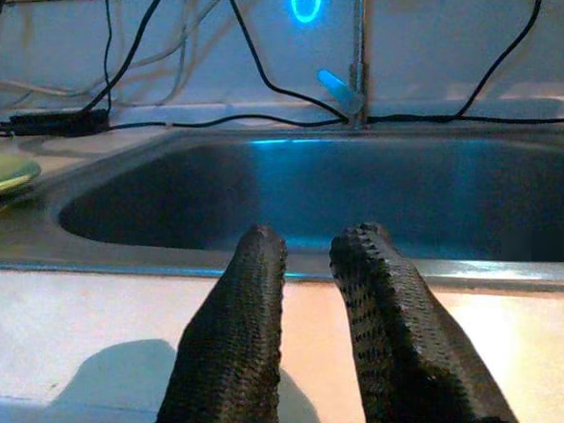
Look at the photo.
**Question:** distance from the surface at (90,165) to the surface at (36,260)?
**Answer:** 24 cm

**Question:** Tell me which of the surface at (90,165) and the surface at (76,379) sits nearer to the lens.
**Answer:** the surface at (76,379)

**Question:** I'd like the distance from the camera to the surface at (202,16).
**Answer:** 55 cm

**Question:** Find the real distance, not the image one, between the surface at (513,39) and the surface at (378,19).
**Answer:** 18 cm

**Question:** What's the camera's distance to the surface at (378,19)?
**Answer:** 52 cm

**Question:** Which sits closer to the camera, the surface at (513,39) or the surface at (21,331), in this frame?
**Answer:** the surface at (21,331)

